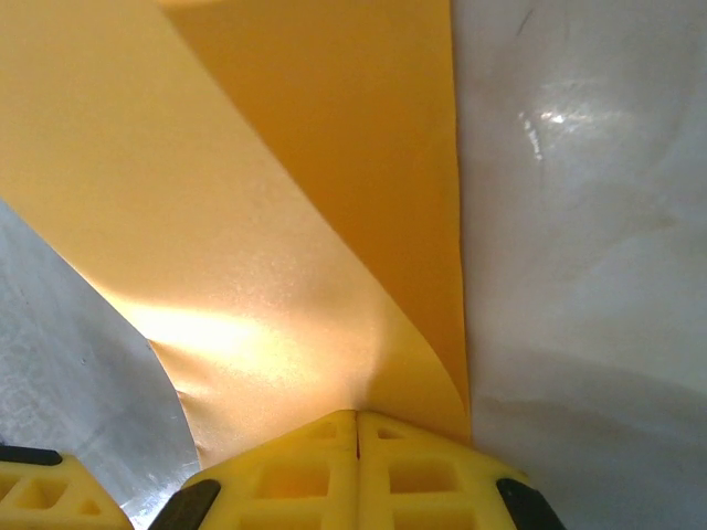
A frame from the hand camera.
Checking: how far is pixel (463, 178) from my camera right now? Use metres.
0.063

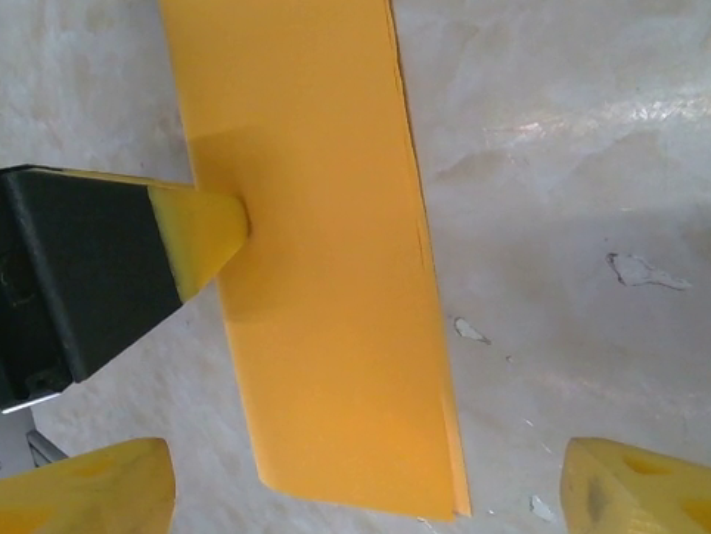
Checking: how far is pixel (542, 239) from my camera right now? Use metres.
0.141

